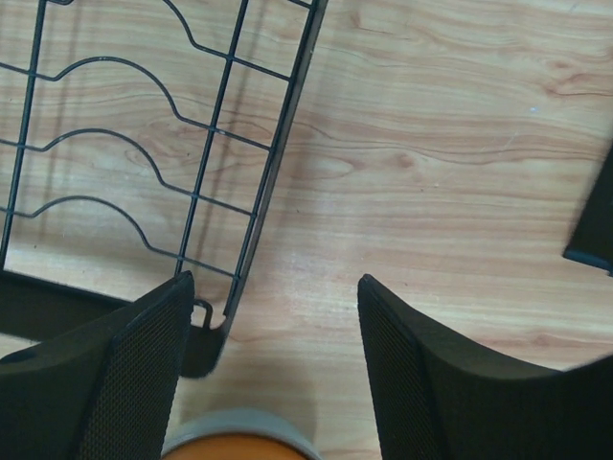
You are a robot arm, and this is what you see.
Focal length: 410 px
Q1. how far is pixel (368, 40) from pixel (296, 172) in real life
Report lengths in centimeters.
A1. 8 centimetres

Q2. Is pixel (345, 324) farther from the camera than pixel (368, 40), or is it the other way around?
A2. Pixel (345, 324)

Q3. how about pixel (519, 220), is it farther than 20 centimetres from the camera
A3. Yes

